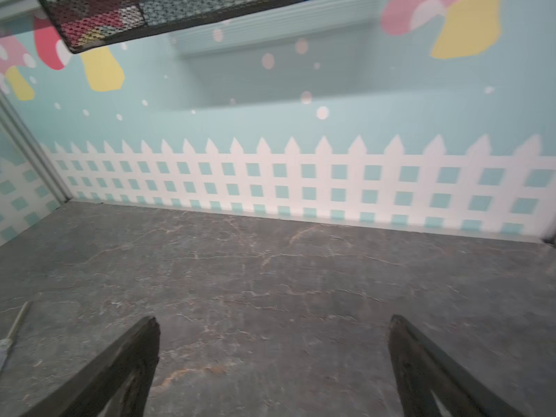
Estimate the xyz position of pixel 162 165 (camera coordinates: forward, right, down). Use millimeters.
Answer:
(564, -284, -100)

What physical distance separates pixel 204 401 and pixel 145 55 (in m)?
0.527

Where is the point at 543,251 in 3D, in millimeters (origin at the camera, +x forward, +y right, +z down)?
(373, 409, 61)

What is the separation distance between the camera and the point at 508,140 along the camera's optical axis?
1.156ft

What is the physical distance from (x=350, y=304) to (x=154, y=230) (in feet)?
1.415

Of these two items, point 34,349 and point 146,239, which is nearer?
point 34,349

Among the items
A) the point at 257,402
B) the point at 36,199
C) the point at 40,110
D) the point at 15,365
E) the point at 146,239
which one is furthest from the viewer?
the point at 36,199

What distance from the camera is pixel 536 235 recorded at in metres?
0.420

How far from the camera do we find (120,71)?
0.456 metres

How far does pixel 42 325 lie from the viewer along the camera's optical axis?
371 mm

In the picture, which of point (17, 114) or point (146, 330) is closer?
point (146, 330)

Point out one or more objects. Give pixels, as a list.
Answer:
- clear-handled thin screwdriver [0,358]

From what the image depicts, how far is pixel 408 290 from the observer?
0.349 metres

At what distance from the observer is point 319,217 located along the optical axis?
527 millimetres

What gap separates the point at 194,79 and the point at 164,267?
0.334m

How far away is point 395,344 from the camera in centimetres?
9.2

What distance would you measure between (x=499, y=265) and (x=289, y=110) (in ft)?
1.310

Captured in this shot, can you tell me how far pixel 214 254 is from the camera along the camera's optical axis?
1.462ft
